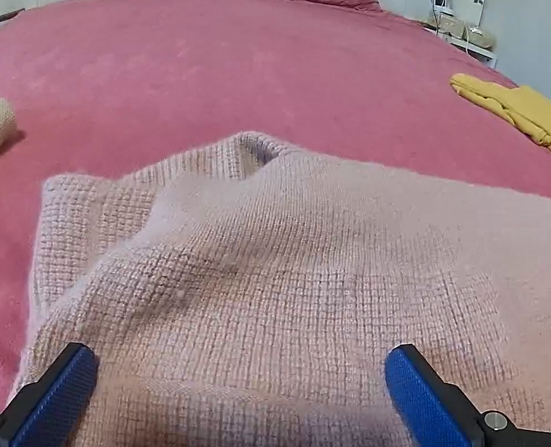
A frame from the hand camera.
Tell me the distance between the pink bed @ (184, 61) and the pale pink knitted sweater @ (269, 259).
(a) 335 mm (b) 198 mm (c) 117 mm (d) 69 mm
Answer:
(a) 335 mm
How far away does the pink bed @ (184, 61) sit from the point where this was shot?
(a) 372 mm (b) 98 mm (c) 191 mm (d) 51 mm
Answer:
(a) 372 mm
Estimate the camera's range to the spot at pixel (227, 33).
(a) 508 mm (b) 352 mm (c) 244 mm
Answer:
(a) 508 mm
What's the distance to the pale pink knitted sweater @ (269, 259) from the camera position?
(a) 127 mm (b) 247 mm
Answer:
(a) 127 mm
